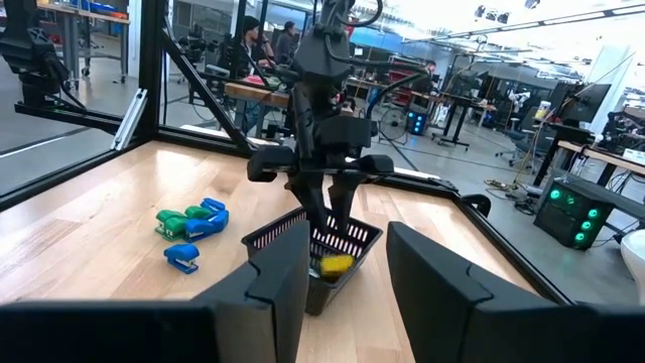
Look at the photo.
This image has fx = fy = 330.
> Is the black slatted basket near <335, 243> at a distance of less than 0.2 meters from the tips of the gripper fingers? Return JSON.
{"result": false}
